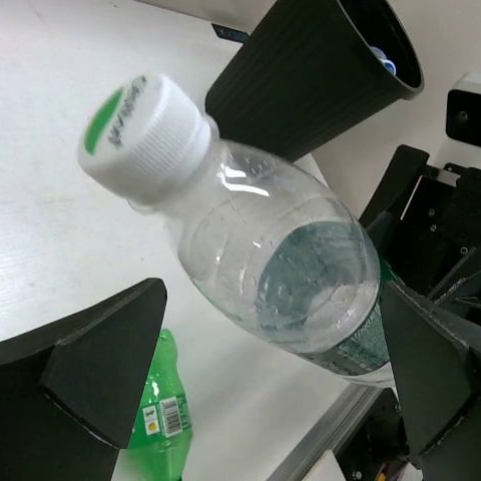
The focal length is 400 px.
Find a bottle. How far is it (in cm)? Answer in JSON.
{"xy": [269, 245], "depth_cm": 14.2}
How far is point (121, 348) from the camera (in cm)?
11.3
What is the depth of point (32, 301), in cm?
35.4
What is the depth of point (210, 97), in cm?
61.6
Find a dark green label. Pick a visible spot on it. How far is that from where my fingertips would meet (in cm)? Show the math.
Where the fingertips would meet: at (270, 288), depth ≈ 14.9 cm
Dark green label: at (162, 420), depth ≈ 33.8 cm
Ahead = object depth − fingertip depth = 33.8 − 14.9 = 18.9 cm
Right of the fingertips ≈ -10.0 cm
Down from the fingertips ≈ 13.6 cm
Distance = √(ahead² + right² + down²) = √(18.9² + (-10.0)² + 13.6²) = 25.3 cm
